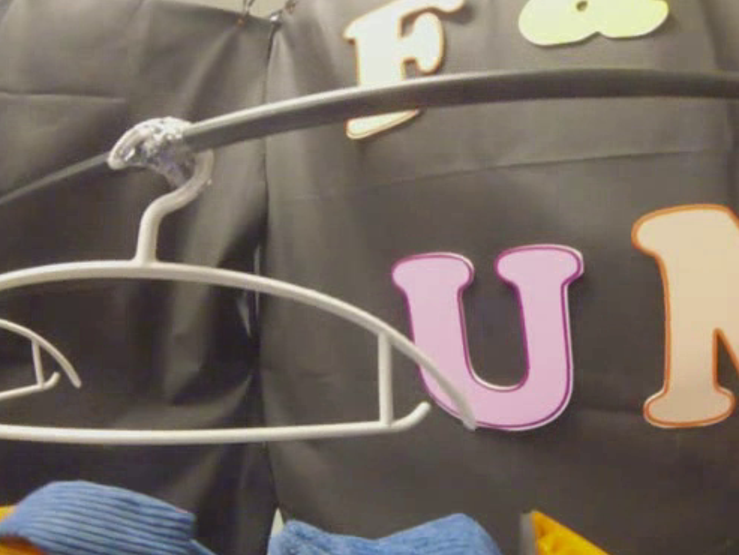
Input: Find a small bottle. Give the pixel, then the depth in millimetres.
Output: I don't see any small bottle in this image.
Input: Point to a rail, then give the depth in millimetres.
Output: (x=577, y=87), 200 millimeters
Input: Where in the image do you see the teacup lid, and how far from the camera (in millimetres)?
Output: I'd need a view that shows the teacup lid, and this one doesn't.
